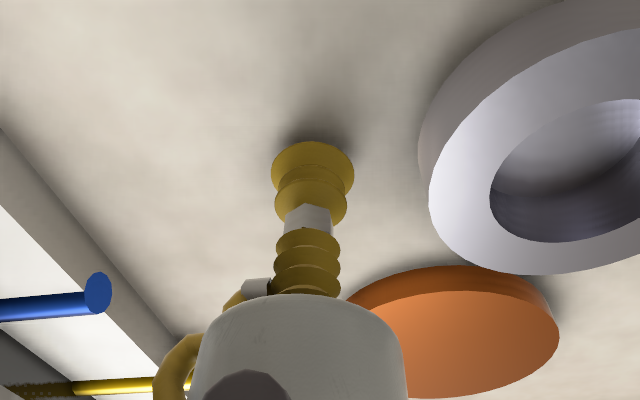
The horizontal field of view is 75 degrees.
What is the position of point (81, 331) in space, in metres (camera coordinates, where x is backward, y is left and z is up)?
(-0.172, 0.098, -0.054)

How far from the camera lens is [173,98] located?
0.384 feet

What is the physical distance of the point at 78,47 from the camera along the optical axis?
10.7cm

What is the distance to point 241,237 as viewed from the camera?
0.156 meters

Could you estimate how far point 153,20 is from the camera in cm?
10.2

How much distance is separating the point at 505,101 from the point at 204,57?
7.4 centimetres

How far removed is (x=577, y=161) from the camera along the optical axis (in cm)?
12.8

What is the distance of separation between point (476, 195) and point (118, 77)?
0.102 m

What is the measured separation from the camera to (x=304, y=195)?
109mm

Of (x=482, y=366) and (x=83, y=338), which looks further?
(x=482, y=366)

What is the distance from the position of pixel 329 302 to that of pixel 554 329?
144 millimetres

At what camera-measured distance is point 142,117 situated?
0.121 meters

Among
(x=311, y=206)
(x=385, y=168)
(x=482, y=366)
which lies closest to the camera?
(x=311, y=206)

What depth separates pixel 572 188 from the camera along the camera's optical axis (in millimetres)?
136

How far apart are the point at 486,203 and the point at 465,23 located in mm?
47

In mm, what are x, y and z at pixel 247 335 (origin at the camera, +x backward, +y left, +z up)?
(-67, 12, -22)

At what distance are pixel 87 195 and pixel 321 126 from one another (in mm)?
85

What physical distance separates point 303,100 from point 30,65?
7.3 centimetres

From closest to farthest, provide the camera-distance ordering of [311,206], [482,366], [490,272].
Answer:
[311,206] → [490,272] → [482,366]

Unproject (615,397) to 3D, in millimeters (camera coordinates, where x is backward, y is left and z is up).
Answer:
(-246, -174, -116)

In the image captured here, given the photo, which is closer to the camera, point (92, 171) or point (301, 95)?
point (301, 95)

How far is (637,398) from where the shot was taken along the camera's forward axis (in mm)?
246
